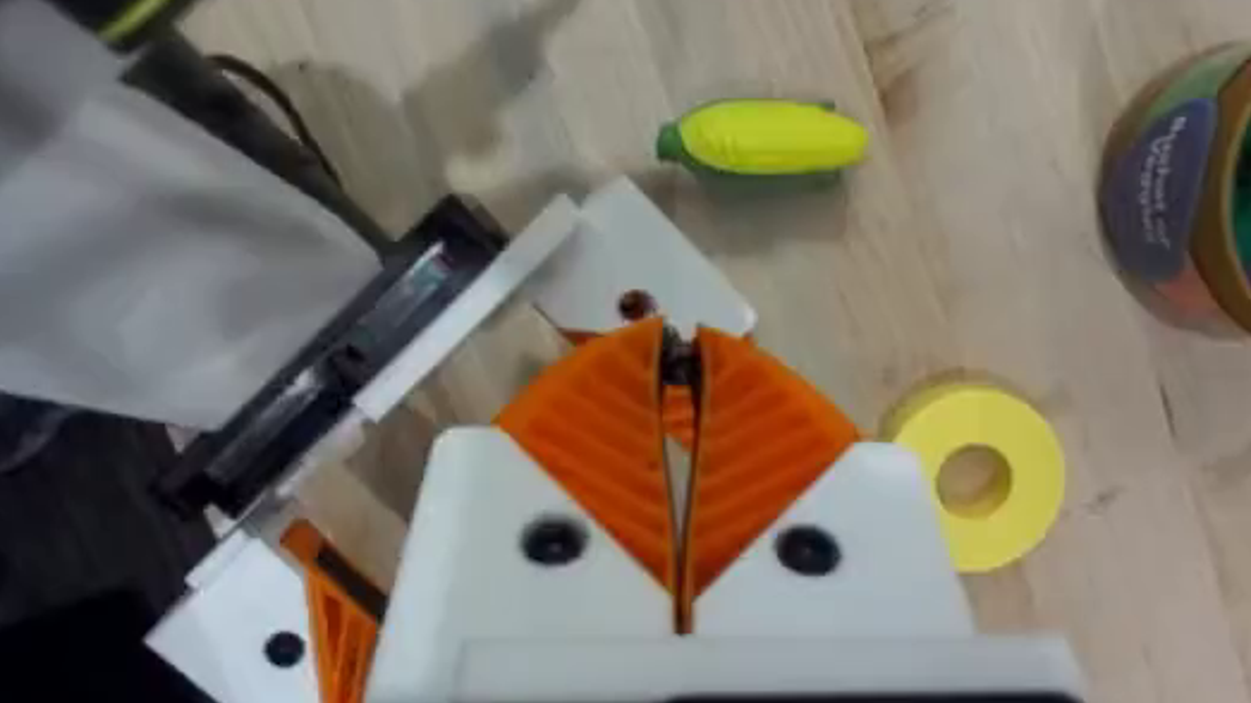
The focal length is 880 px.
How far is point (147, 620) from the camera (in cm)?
123.0
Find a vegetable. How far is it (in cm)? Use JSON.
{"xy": [764, 139], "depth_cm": 36.6}
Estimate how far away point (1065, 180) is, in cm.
40.8
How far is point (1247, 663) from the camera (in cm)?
44.6
